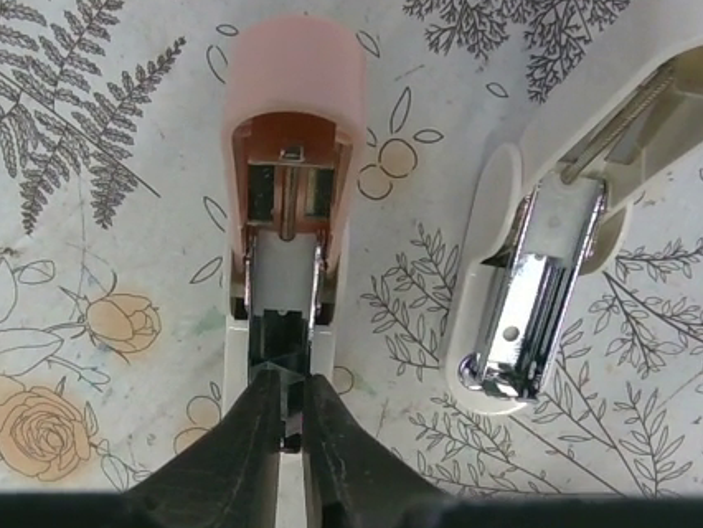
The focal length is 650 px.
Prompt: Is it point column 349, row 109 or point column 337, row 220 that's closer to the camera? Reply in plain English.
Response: That would be point column 349, row 109.

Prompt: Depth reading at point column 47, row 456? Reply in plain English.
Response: The camera is 6.5 in from point column 47, row 456.

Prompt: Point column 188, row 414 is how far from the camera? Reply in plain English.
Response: It's 6.6 in away.

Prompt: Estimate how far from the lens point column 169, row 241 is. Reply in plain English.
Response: Roughly 6.3 in from the viewpoint.

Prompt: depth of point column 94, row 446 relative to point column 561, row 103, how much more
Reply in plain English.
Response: My estimate is 1.5 in.

